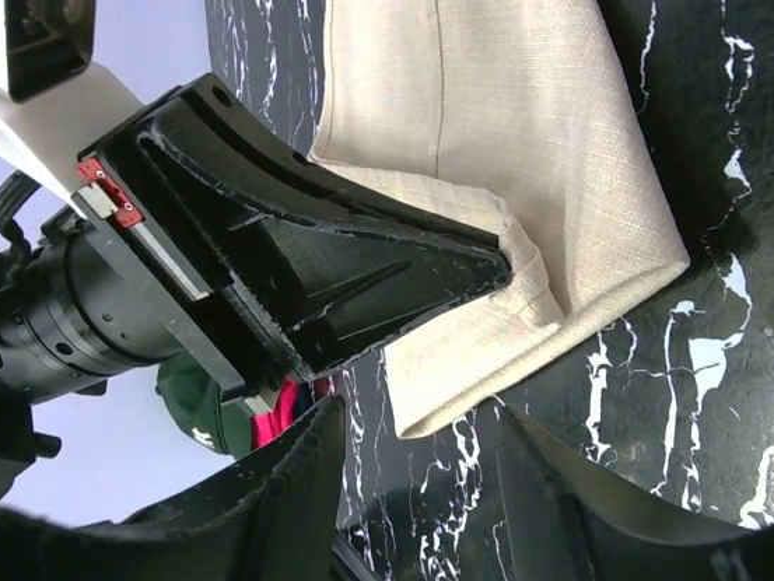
From the fingertips, how far forward (along the gripper axis) is the cloth @ (476, 111)?
169 millimeters
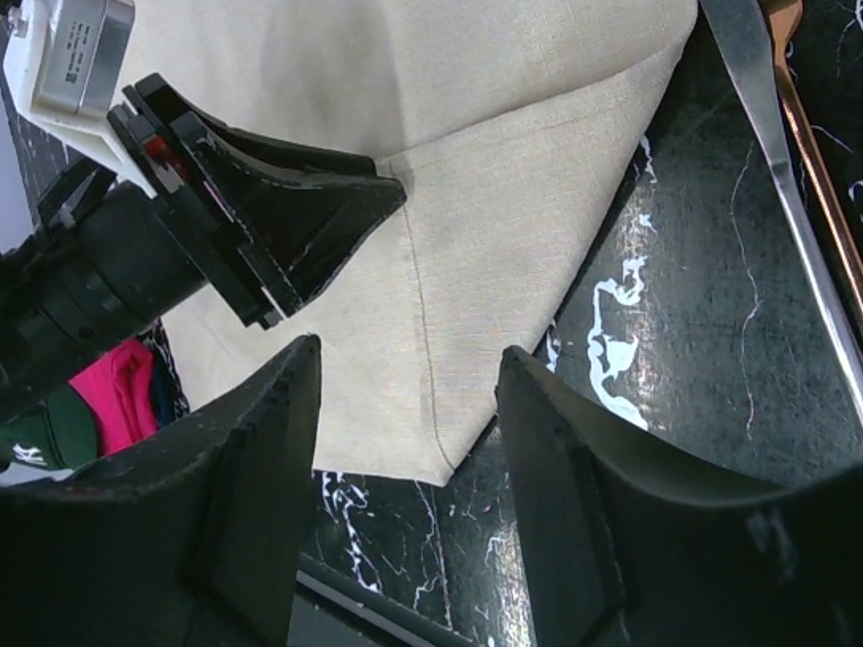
From the fingertips, how far forward (along the gripper axis) is the knife?
124 millimeters
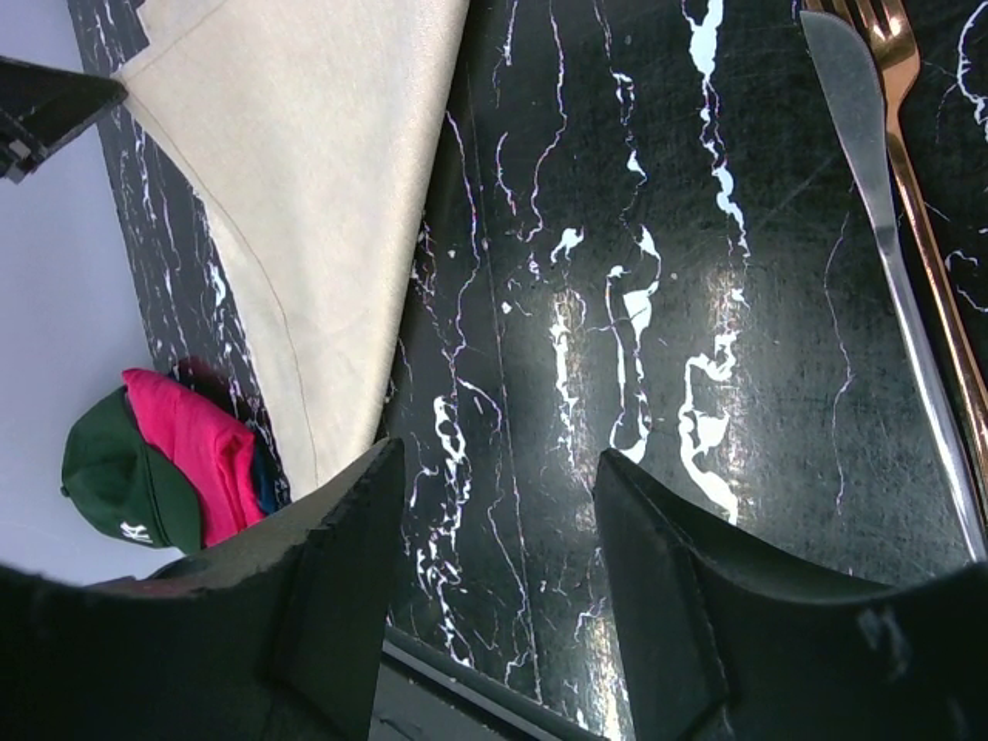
From the fingertips, how far forward (along the gripper axis) is the utensil @ (842, 60)?
127 millimeters
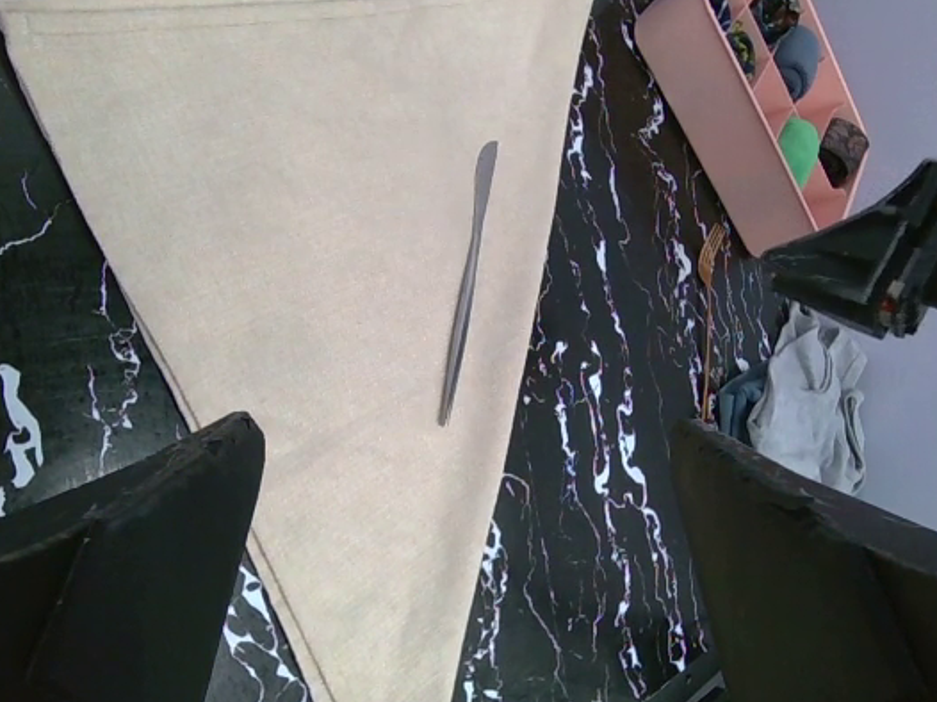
From the fingertips, how far forward (along the gripper axis) is the utensil @ (485, 164)?
340 millimeters
